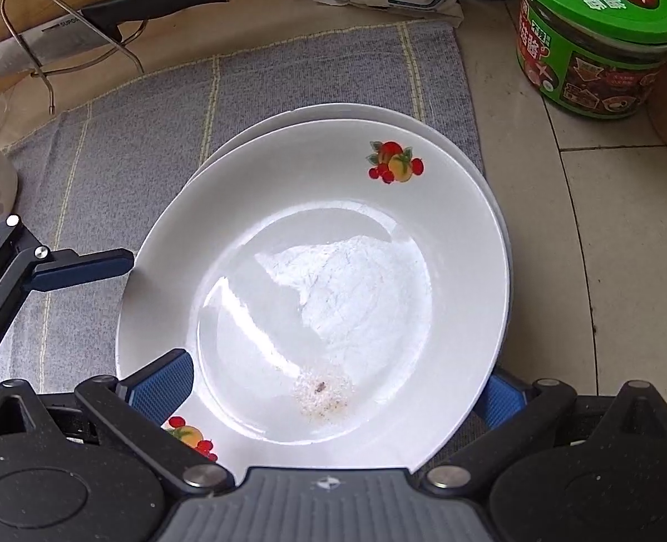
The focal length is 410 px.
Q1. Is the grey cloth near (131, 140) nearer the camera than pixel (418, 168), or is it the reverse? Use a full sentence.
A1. In the comparison between the grey cloth near (131, 140) and pixel (418, 168), the closer to the camera is pixel (418, 168).

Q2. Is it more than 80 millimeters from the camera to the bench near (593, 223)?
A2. Yes

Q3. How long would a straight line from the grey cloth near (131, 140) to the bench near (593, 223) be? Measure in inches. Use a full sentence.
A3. Going straight from the grey cloth near (131, 140) to the bench near (593, 223) covers 13.1 inches.

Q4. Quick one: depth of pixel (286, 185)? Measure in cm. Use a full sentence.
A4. From the viewpoint of this photo, pixel (286, 185) is 17.9 centimeters away.

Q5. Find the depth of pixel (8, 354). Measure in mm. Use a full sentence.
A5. In camera coordinates, pixel (8, 354) has a depth of 282 millimeters.

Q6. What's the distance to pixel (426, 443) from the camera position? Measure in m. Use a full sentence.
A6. Relative to the camera, pixel (426, 443) sits at a depth of 0.115 meters.

